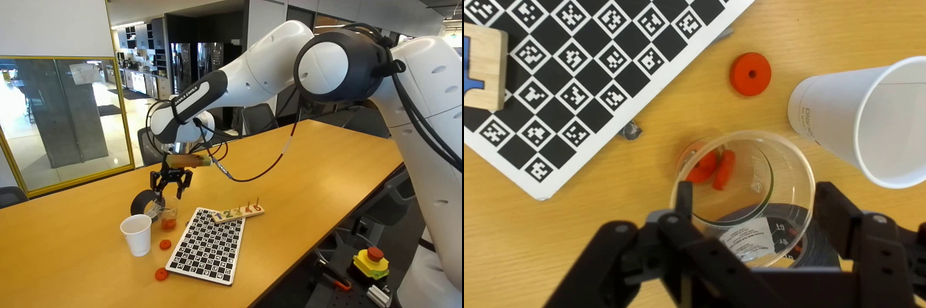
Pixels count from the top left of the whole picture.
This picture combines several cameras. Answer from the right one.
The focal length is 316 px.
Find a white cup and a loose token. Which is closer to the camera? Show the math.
White cup: at (827, 113), depth ≈ 23.0 cm
Loose token: at (751, 75), depth ≈ 27.8 cm
Comparison: 23.0 < 27.8
Closer: white cup
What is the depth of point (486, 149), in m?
0.232
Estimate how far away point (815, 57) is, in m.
0.294
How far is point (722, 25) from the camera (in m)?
0.246
